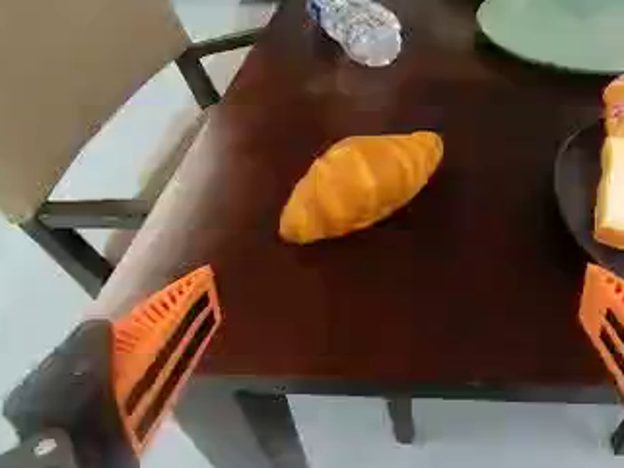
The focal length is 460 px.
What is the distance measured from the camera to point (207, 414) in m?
0.346

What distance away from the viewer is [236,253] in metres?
0.323

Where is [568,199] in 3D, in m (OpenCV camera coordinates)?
(0.185, -0.024, 0.310)

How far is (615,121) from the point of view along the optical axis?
1.068 feet

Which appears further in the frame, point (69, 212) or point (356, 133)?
point (69, 212)

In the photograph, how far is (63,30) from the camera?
2.073 ft

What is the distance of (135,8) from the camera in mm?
741

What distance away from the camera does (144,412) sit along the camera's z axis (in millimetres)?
146

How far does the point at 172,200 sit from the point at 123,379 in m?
0.242

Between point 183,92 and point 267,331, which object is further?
point 183,92

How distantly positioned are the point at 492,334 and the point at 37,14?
0.634 meters

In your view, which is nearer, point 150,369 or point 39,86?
point 150,369

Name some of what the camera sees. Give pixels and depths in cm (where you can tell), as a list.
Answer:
- black plate [574, 187]: 31.8 cm
- golden croissant [364, 187]: 30.7 cm
- green plate [589, 28]: 49.5 cm
- clear bottle [356, 18]

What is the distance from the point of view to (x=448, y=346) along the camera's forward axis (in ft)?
0.843

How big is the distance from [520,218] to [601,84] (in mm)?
229

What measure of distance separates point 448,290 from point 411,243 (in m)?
0.043

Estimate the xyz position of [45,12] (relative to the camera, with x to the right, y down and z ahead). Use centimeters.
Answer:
(-32.2, -27.4, 60.8)

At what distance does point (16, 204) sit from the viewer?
24.25 inches
